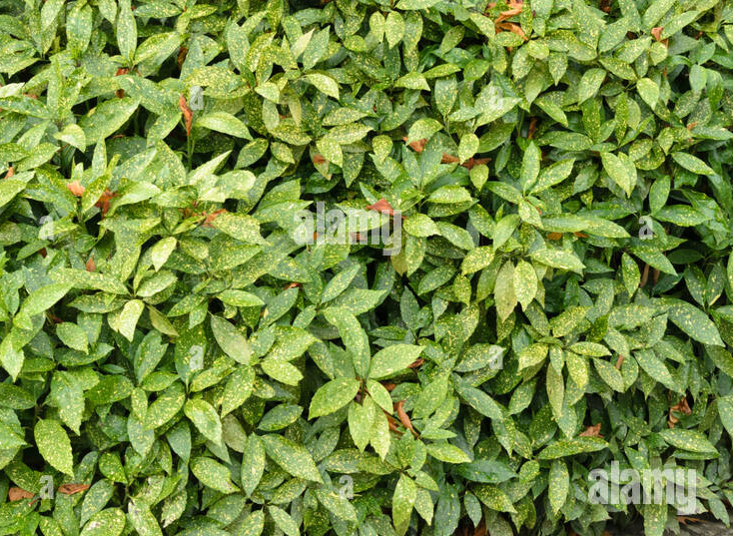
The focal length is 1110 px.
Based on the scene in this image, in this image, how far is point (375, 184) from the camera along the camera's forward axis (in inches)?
141

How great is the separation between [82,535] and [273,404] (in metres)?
0.67

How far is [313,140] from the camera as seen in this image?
3534 millimetres

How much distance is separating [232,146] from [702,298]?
5.46ft

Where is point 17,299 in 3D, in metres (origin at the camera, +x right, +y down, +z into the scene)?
(-0.95, 0.09, 3.02)

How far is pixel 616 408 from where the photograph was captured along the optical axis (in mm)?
3750

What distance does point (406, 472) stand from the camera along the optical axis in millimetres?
3358

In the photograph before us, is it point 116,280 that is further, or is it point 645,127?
point 645,127

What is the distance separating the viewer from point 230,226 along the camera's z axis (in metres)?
3.15

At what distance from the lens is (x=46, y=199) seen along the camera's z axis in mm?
3139

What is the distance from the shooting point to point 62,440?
3.02 metres

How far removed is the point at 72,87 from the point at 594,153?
1687 millimetres

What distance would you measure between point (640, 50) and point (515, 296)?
91 centimetres

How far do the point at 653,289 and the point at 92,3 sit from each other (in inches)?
83.2

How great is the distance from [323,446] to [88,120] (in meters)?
1.21

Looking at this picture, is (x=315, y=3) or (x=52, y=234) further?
(x=315, y=3)

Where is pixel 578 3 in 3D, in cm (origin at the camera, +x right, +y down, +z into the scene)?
(69, -86, 365)

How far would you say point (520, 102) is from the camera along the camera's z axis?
3.55m

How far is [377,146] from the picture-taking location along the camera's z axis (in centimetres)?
352

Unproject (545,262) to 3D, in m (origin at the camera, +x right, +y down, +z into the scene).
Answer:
(0.54, -0.02, 3.39)
